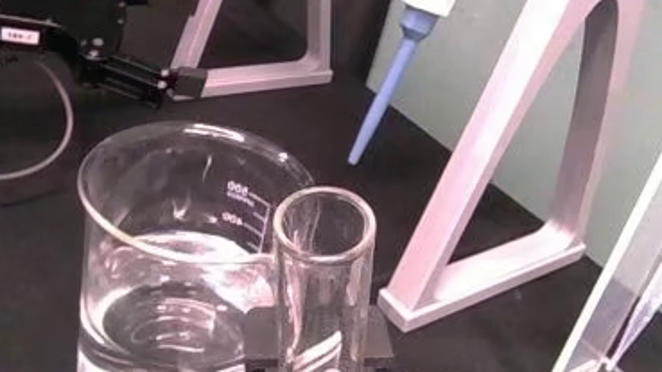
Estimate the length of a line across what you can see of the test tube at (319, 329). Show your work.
Physical size ~ 1.6 cm
Edges: (278, 329), (365, 329)
Size in the image = 365 - 278 = 87 px
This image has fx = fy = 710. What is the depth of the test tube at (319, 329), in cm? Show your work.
Distance = focal length * physical size / size in the image = 710 * 1.6 / 87 = 13.1 cm
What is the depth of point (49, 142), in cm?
50.1
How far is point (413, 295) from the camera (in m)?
0.39
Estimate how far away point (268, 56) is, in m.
0.72
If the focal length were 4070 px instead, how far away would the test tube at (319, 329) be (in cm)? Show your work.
Distance = focal length * physical size / size in the image = 4070 * 1.6 / 87 = 74.9 cm
